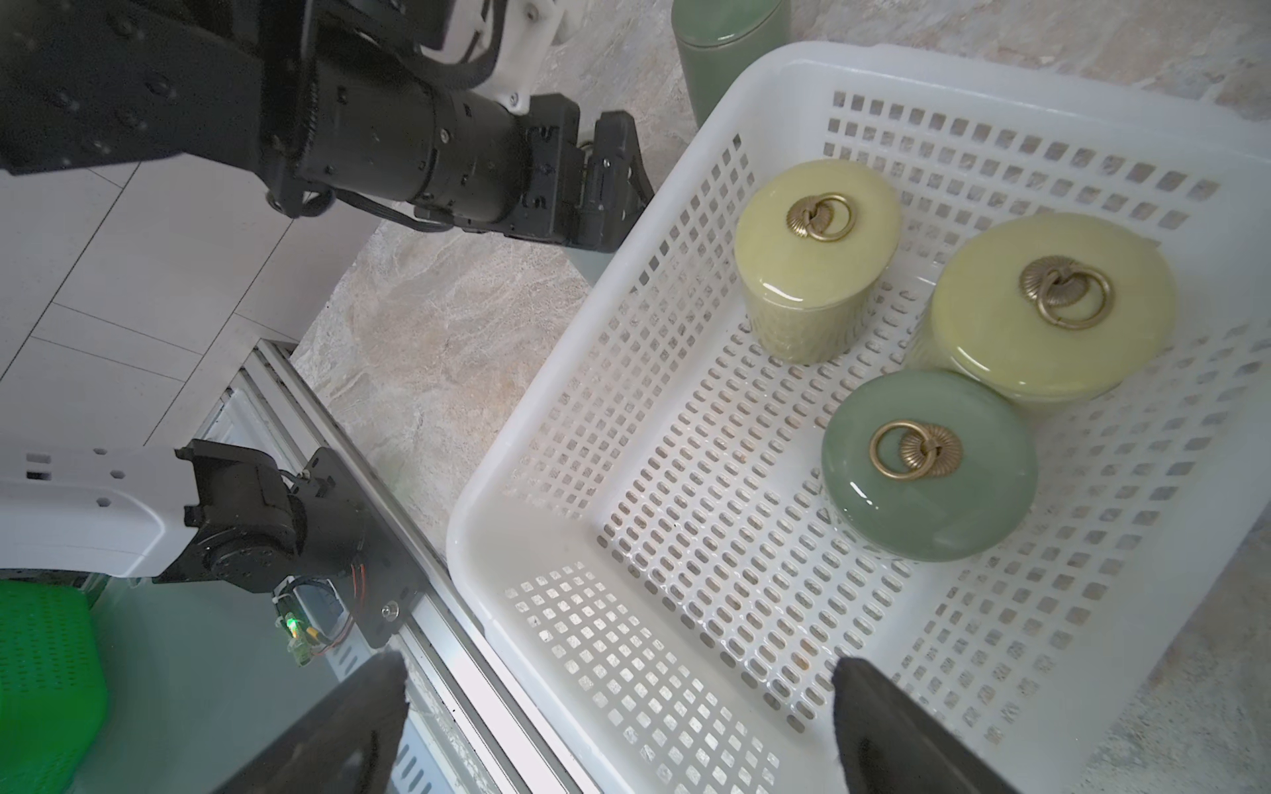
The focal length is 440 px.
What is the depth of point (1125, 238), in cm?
18.3
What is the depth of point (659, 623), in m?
0.31
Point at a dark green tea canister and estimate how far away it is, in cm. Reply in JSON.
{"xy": [929, 467], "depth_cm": 18.7}
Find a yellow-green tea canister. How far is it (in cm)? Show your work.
Location: (815, 262)
Edge pixels: (739, 222), (872, 287)
Size in the image = sqrt((872 - 739)^2 + (287 - 222)^2) = 148 px
Actual size ≈ 7.7 cm
Depth = focal length * actual size / size in the image = 440 * 7.7 / 148 = 22.9 cm
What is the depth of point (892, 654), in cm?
25.0
